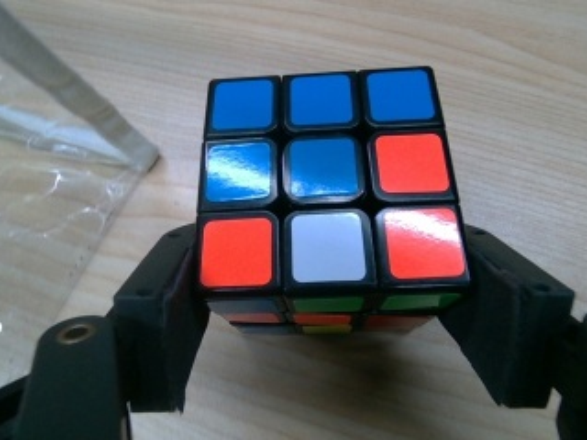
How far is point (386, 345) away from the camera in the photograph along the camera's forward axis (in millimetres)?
126

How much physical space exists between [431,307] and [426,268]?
0.014 metres

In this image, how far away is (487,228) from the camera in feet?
0.456

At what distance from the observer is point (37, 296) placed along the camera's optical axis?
14.0 cm

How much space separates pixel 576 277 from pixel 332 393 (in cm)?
8.8

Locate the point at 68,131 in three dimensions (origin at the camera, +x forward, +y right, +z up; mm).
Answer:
(167, -96, 38)

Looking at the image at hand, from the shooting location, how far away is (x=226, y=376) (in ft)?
0.414

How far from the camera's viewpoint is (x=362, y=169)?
3.13 inches

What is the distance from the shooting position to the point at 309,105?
0.086 m

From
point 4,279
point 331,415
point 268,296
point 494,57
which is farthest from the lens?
point 494,57

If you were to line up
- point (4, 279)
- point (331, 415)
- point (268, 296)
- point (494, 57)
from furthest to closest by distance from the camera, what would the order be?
point (494, 57) > point (4, 279) > point (331, 415) > point (268, 296)

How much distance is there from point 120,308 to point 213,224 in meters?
0.023

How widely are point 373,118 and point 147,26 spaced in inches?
5.98

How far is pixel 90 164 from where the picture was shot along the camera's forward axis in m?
0.160

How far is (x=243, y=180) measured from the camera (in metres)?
0.080

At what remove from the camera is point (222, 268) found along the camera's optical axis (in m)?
0.074

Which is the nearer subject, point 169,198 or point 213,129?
point 213,129

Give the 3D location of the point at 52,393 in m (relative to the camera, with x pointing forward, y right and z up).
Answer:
(0.051, -0.031, -0.022)

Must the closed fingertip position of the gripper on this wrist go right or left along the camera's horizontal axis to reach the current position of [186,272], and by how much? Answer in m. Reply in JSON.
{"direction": "left", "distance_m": 0.027}

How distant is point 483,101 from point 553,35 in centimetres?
4.7

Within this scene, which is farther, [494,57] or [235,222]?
[494,57]

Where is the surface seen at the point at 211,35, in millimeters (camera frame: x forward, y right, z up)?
(182, -37, 85)

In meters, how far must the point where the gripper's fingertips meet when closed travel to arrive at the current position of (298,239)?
0.039

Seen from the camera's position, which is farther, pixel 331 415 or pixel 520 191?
pixel 520 191

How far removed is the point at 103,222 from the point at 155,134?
42 millimetres

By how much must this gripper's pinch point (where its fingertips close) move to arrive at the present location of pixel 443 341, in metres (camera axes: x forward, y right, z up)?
(0.014, 0.040, -0.030)

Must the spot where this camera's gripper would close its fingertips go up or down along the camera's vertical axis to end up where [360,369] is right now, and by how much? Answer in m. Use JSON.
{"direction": "down", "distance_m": 0.038}
